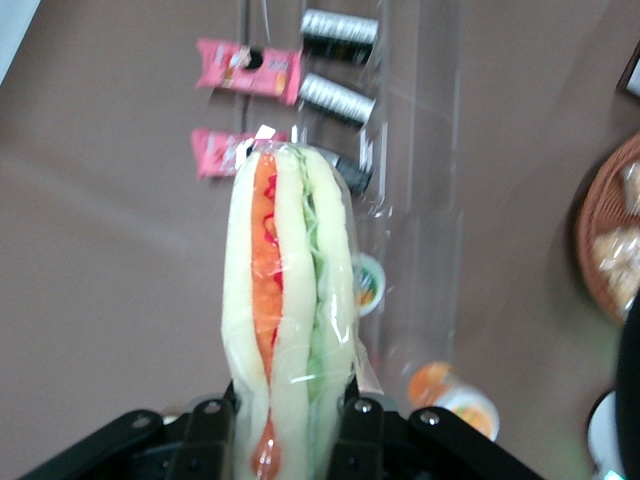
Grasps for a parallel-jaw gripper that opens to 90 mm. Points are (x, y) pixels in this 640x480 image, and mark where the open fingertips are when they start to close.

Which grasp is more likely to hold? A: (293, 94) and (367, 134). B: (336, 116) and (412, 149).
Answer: A

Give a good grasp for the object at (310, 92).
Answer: [[319, 135], [345, 75]]

